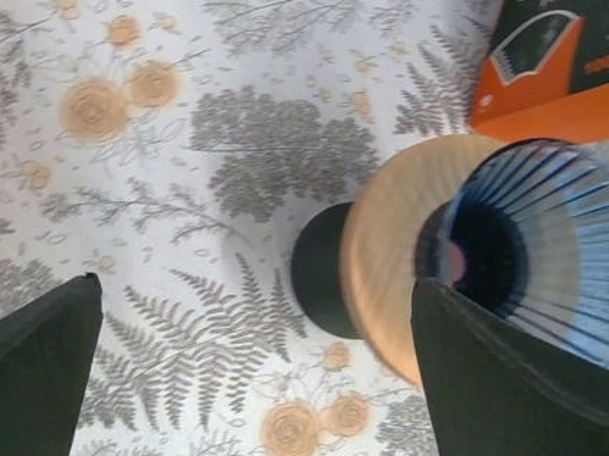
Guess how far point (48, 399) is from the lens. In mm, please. 112 mm
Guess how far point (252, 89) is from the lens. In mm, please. 407 mm
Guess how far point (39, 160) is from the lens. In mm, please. 359 mm
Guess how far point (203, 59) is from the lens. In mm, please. 397 mm
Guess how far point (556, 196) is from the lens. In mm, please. 267 mm
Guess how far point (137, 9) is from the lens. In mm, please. 385 mm
